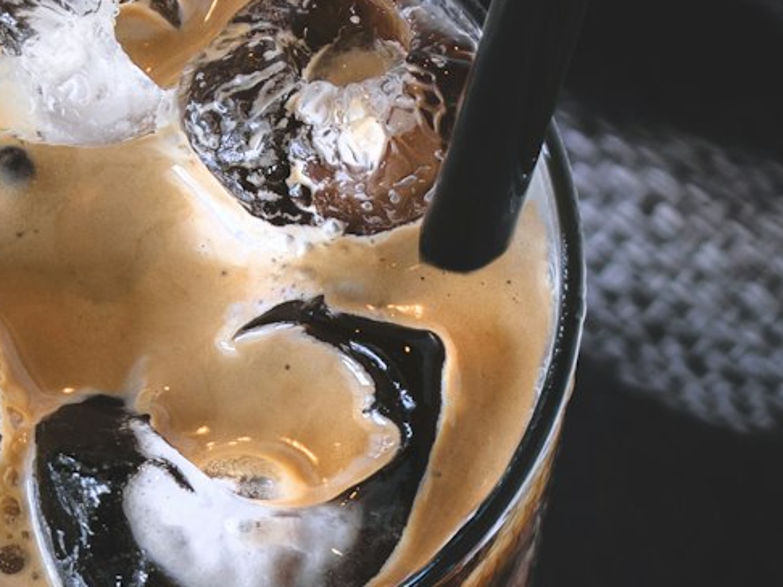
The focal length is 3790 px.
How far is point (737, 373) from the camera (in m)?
0.466
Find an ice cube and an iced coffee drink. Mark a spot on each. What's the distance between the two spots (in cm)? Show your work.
Ice cube: at (223, 526), depth: about 35.9 cm
Iced coffee drink: at (111, 482), depth: about 36.3 cm
Difference in the image plane: about 1.1 cm
Depth difference = 36.3 - 35.9 = 0.4 cm
Straight-line distance = sqrt(difference in the image plane^2 + depth difference^2) = sqrt(1.1^2 + 0.4^2) = 1.2 cm
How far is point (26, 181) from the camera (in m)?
0.385
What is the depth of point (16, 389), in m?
0.375
